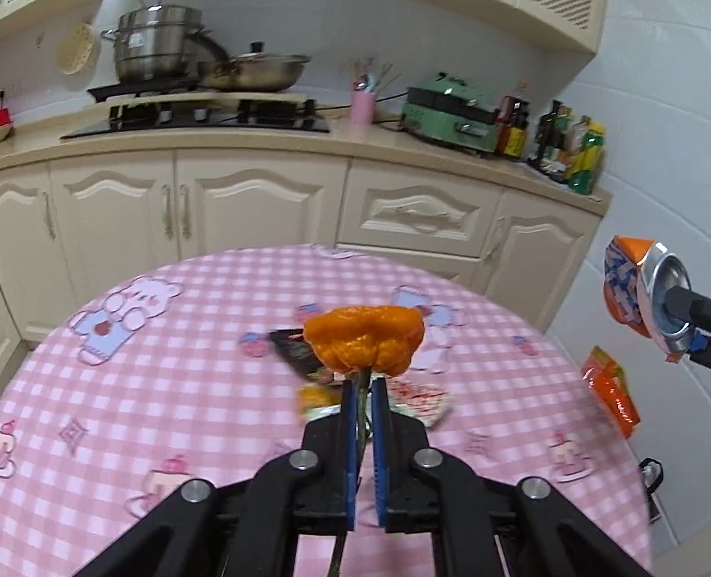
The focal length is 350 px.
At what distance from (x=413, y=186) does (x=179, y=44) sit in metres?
0.81

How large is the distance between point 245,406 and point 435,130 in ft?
2.84

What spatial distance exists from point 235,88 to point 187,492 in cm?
94.9

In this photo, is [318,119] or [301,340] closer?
[301,340]

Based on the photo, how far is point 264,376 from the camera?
0.852 ft

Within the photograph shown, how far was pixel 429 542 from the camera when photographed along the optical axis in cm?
16.5

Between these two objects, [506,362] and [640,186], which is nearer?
[506,362]

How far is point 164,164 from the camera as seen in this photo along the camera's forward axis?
2.232 ft

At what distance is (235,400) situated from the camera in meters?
0.24

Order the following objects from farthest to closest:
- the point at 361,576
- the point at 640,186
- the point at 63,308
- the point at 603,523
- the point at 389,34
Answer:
the point at 389,34
the point at 63,308
the point at 640,186
the point at 603,523
the point at 361,576

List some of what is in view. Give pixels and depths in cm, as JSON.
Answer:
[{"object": "orange package", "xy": [611, 391], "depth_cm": 77.7}, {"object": "wrinkled orange peel", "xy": [363, 342], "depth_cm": 11.6}, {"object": "pink checked tablecloth", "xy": [159, 405], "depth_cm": 21.6}, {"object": "dark wrapper", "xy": [295, 357], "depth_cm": 26.6}]

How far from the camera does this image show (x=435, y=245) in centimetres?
89.7

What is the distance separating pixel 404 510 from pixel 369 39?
134.7 centimetres

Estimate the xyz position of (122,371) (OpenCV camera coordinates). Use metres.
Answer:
(-0.189, 0.065, 0.231)

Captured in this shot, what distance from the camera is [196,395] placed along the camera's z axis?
0.23 meters

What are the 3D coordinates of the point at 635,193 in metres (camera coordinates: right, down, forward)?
(0.822, -0.292, 0.752)

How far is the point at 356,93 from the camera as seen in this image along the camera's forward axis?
1.02 metres

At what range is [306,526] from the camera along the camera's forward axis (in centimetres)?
6.3
